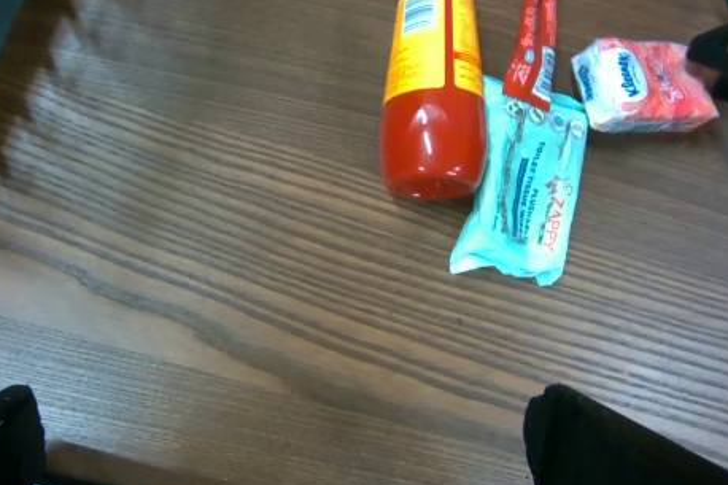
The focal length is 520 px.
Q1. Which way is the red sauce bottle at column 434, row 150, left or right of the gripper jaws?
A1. Right

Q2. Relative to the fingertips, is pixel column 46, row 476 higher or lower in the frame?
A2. Lower

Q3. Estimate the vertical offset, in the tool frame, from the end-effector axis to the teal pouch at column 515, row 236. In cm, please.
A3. Down 6.6 centimetres

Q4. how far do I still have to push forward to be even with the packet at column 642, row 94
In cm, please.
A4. 24.0 centimetres

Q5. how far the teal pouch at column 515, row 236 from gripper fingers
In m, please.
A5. 0.255 metres

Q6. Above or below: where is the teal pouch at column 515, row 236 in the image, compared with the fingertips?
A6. Above

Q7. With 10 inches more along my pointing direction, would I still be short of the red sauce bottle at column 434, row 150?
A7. No

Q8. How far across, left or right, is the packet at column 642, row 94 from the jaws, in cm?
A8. Right 21.1 centimetres

